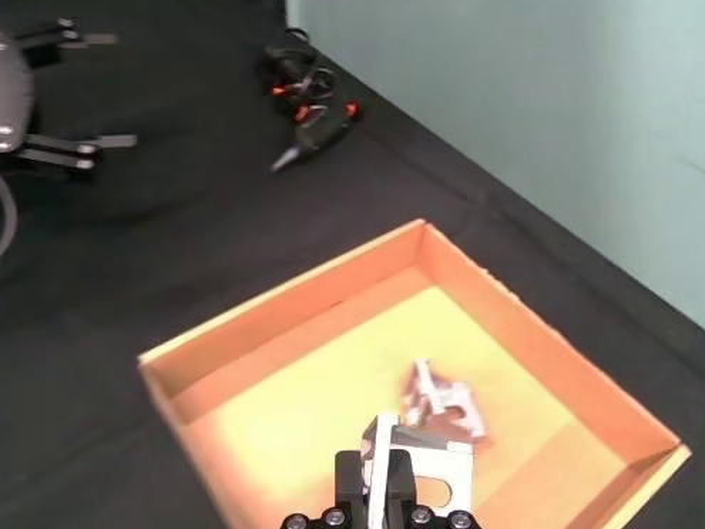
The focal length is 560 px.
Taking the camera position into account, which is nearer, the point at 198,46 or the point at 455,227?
the point at 455,227

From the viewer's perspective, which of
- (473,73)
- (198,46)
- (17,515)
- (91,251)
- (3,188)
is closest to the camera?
(17,515)

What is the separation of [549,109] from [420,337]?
483 millimetres

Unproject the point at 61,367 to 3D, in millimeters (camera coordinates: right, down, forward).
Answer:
(-169, 60, 317)

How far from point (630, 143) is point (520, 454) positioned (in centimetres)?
47.6

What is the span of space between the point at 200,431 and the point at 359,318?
122 mm

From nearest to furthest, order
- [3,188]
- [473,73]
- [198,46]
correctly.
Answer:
[3,188] < [198,46] < [473,73]

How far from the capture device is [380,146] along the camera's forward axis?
493mm

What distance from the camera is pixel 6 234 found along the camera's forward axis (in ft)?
1.08

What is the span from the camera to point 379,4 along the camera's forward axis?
88.8cm

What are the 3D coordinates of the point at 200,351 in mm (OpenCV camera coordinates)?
(-84, 48, 305)

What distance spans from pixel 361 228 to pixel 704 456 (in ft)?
0.84

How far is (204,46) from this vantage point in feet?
1.90

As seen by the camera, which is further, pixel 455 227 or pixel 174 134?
pixel 174 134

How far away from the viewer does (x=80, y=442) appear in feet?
0.95

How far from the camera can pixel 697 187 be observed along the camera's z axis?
61.5 centimetres

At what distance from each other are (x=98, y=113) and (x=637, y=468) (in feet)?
1.59

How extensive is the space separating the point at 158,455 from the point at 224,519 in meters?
0.05

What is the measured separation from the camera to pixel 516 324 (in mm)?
345

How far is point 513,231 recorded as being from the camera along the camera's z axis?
1.428 feet

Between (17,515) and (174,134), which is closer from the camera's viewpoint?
(17,515)

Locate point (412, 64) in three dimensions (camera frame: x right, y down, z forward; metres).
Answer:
(0.093, -0.312, 0.883)

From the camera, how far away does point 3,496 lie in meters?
0.27
